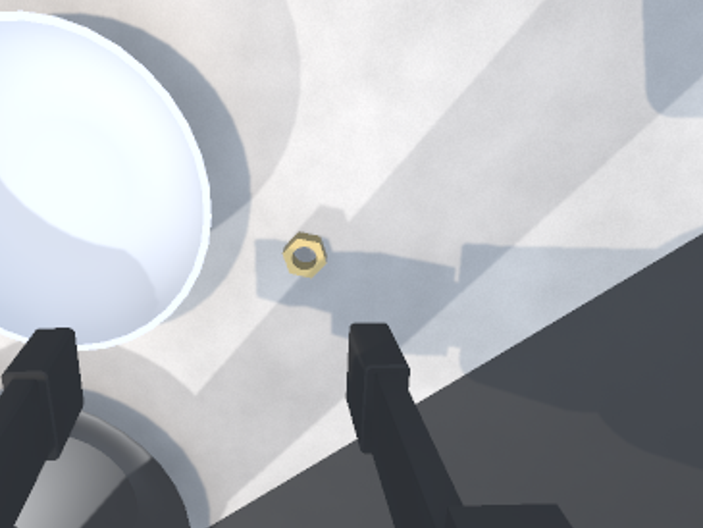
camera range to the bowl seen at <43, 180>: 226 mm
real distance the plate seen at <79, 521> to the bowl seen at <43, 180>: 194 mm
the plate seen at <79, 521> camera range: 301 mm
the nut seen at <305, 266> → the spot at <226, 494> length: 140 mm
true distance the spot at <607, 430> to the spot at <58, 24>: 281 mm
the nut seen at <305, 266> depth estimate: 241 mm
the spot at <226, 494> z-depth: 297 mm
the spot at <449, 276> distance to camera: 249 mm
